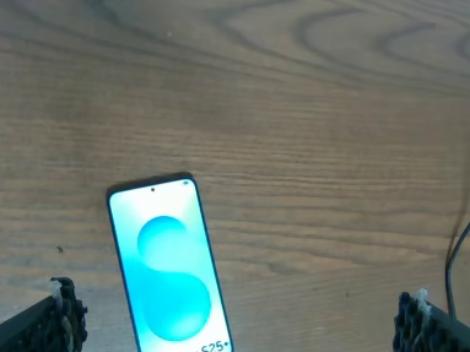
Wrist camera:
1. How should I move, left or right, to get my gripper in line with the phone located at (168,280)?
Left.
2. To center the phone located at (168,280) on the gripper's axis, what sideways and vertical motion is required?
Left 0.059 m, then down 0.142 m.
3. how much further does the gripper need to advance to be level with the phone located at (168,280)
0.182 m.
